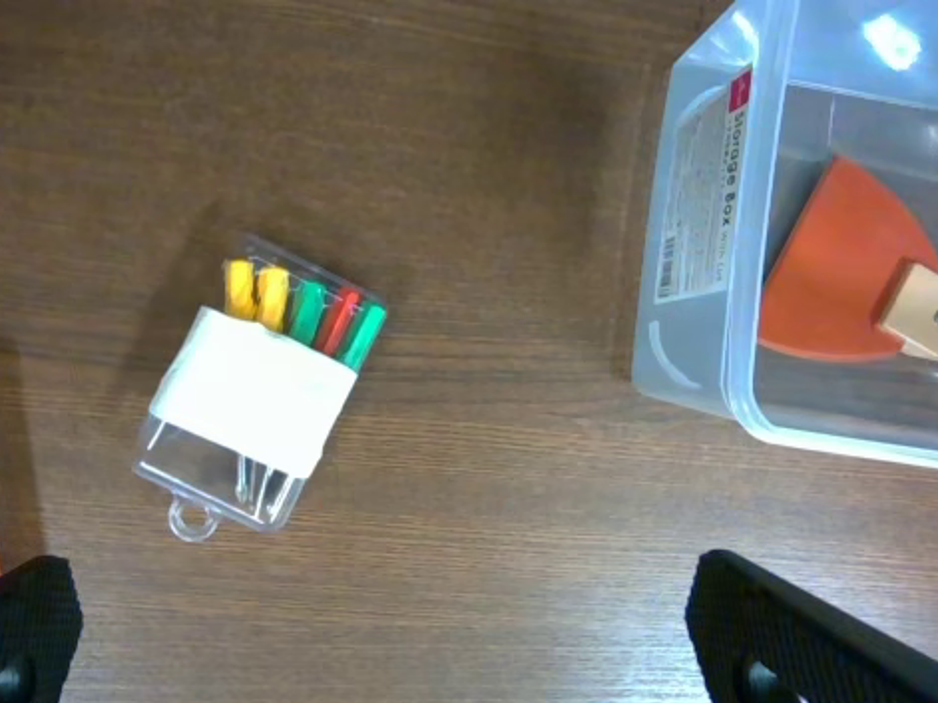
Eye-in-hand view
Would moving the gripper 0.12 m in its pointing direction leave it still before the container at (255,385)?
yes

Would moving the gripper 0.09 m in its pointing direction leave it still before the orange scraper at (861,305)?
yes

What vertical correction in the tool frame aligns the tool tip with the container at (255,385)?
It's 5.2 cm down in the gripper's frame.

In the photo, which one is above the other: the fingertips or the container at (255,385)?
The container at (255,385) appears above the fingertips in the photo.

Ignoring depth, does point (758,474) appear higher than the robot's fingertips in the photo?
Yes.

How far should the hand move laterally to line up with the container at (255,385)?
5.3 cm left or so.

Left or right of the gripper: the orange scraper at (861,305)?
I'm going with right.

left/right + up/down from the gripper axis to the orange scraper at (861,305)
Shift 22.7 cm right and 4.0 cm down.

